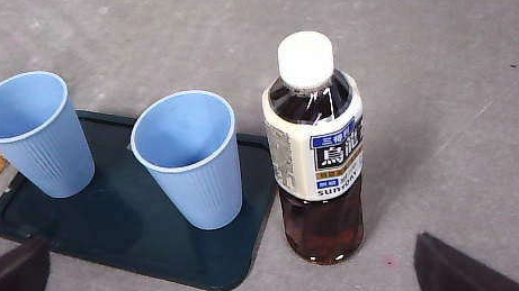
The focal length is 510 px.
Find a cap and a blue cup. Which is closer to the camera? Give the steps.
Cap: pixel (304, 52), depth: about 28.3 cm
Blue cup: pixel (26, 117), depth: about 48.5 cm
Compare the depths: 28.3 < 48.5
Answer: cap
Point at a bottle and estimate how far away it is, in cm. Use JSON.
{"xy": [311, 103], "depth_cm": 29.3}
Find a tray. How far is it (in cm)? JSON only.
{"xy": [122, 224], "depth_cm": 47.1}
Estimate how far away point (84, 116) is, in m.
0.574
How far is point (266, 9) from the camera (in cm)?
64.9
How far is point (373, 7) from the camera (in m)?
0.616
